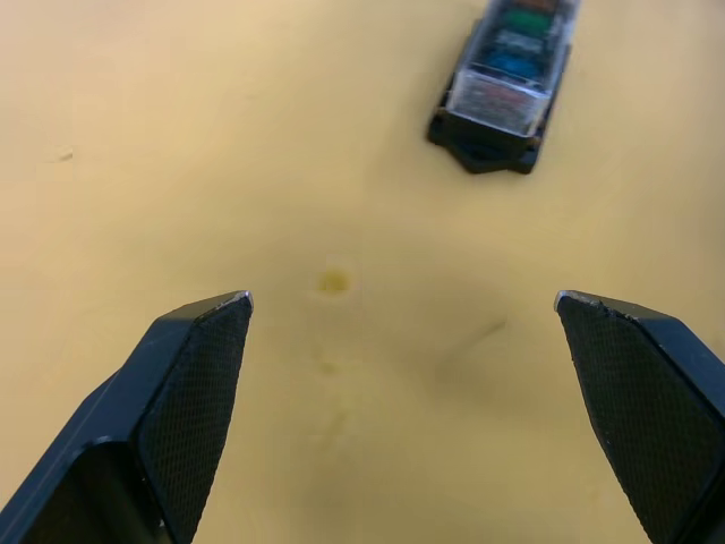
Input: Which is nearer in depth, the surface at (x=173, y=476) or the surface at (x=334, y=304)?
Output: the surface at (x=173, y=476)
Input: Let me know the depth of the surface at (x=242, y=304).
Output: 9.9 cm
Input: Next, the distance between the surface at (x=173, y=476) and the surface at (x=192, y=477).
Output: 0.6 cm
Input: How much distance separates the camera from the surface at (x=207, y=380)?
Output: 7.6 cm
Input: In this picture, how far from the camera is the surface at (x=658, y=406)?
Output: 6.8 cm
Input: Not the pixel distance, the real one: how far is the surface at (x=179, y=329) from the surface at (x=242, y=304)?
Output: 2.6 cm
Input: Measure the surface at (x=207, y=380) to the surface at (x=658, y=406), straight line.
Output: 7.3 cm
